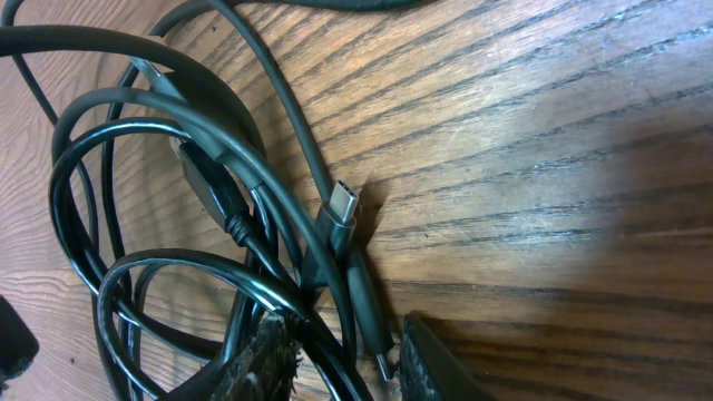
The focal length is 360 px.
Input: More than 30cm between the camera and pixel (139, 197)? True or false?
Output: False.
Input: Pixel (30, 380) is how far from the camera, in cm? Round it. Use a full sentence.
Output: Pixel (30, 380) is at a depth of 40cm.
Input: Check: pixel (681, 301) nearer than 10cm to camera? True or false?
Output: True.
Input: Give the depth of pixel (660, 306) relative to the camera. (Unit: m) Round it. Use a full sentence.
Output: Along the camera's viewing axis, pixel (660, 306) is 0.07m out.
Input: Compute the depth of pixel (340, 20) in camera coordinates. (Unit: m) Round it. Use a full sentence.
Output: Pixel (340, 20) lies at roughly 0.10m from the camera.
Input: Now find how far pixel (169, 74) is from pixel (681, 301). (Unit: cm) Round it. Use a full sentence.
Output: The distance from pixel (681, 301) to pixel (169, 74) is 12cm.
